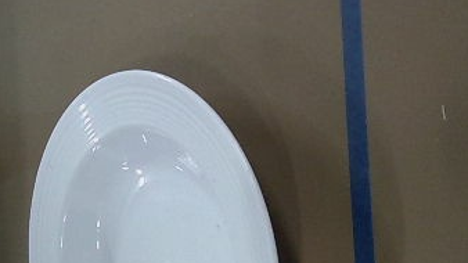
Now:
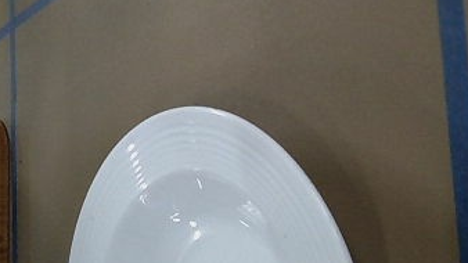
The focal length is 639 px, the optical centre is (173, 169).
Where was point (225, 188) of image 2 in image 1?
[166, 140]
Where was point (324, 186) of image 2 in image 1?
[249, 138]
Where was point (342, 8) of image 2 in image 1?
out of view
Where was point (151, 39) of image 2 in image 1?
[103, 3]
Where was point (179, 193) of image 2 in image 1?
[128, 144]
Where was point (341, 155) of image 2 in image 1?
[262, 112]
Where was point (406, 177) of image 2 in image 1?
[312, 131]
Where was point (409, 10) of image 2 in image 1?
out of view
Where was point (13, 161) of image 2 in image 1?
out of view
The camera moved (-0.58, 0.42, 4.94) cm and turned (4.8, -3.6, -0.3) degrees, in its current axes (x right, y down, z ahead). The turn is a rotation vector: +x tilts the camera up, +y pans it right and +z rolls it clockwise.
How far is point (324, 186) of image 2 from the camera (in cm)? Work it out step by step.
In image 1: (249, 138)
Lens distortion: small
Without the rotation = (249, 138) rotated by (-4.8, 3.6, 0.3) degrees = (290, 192)
Disparity in x = 290 - 324 = -34 px
Pixels from centre = 290 - 173 = 117 px
Depth = (focal length * move right - pixels from centre * move ahead) / disparity = (639 * (-0.58) - 117 * 4.94) / (-34) = (-370.62 - 577.98) / (-34) = -948.6 / (-34) = 27.9 cm
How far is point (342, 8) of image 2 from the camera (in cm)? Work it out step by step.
In image 1: out of view, so can't triangulate
Estimated depth ~ 27.7 cm
